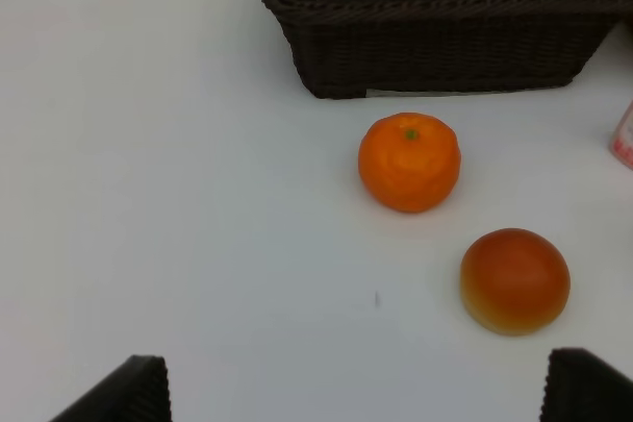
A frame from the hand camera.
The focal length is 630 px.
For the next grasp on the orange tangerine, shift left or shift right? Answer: right
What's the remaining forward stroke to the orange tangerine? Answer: 29.1 cm
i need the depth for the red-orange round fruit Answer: 35.5 cm
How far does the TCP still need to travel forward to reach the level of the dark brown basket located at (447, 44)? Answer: 36.8 cm
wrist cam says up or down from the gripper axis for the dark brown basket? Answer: up
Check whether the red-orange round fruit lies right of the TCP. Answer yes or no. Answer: yes
